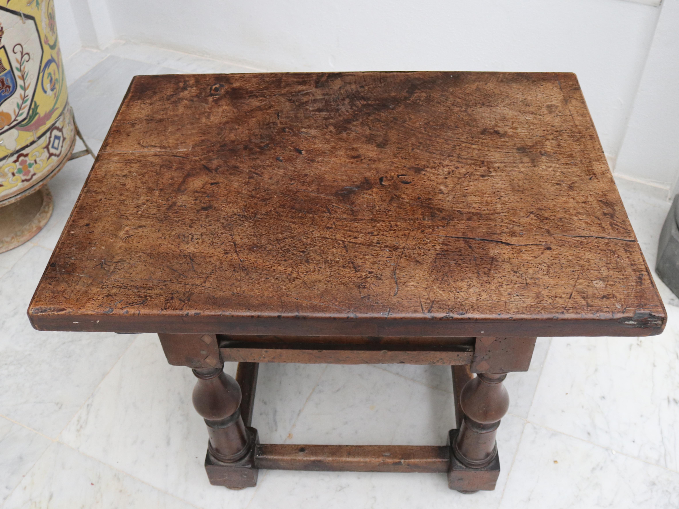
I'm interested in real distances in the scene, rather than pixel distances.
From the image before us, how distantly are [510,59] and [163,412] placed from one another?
66.6 inches

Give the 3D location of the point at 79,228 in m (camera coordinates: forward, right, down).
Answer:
(1.13, -0.47, -0.05)

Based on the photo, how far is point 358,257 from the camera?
1.06 m

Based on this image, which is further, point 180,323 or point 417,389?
point 417,389

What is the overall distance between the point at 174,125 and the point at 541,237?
797 millimetres

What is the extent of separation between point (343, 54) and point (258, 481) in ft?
5.82

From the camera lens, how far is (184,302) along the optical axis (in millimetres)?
1005

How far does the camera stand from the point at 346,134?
4.31 ft

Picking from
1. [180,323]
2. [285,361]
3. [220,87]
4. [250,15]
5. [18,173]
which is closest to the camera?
[180,323]

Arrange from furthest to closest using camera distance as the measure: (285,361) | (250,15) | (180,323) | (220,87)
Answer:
(250,15) → (220,87) → (285,361) → (180,323)

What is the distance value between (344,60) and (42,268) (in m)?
1.43

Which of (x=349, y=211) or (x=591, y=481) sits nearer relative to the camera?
(x=349, y=211)

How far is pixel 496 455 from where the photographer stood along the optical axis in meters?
1.40

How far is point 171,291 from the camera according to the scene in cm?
102

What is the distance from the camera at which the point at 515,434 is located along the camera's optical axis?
155cm

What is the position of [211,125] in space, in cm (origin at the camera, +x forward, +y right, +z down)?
(135, -28, -28)

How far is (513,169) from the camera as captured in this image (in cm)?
122

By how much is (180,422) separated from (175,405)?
0.05 m

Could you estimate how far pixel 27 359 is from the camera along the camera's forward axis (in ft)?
5.70

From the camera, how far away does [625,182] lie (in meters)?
2.22

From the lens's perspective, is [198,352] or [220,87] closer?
[198,352]

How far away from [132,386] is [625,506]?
1.25m

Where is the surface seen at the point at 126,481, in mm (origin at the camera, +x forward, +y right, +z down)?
(1480, -506, 540)
